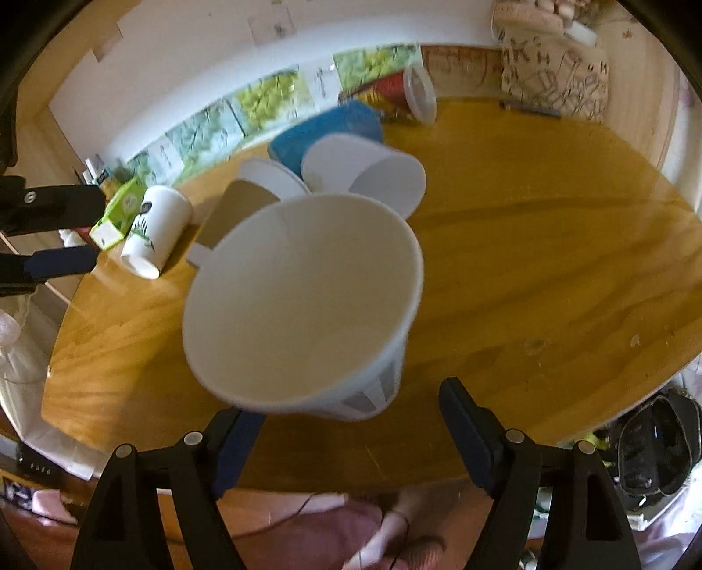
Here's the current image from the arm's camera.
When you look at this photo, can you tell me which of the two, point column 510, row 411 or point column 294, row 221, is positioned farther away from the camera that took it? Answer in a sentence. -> Point column 510, row 411 is further away.
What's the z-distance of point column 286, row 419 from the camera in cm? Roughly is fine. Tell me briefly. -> Maybe 13 centimetres.
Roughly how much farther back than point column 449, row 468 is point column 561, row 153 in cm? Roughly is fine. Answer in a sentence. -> That's about 10 centimetres.
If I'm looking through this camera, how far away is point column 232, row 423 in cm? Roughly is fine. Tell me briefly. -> About 8 centimetres.
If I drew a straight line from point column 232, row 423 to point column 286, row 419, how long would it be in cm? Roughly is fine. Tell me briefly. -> roughly 6 centimetres
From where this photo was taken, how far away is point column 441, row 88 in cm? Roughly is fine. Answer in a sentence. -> It's roughly 36 centimetres from the lens.
